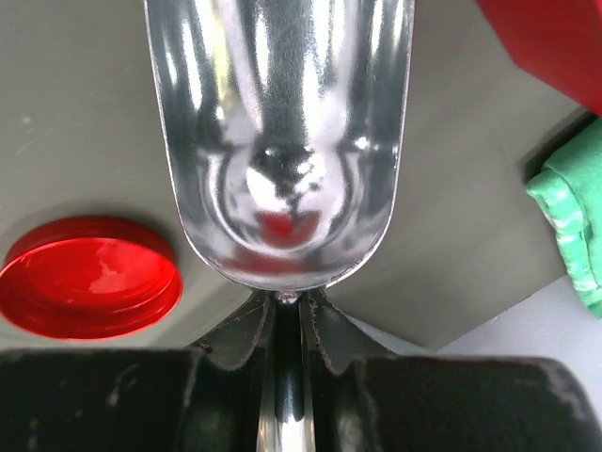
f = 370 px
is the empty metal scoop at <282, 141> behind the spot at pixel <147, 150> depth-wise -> No
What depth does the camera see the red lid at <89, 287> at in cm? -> 15.4 centimeters from the camera.
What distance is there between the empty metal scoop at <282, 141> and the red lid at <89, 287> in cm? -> Close to 11.2 centimeters.
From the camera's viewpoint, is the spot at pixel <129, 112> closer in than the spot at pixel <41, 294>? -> Yes
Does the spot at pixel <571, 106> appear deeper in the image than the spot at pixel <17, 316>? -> Yes
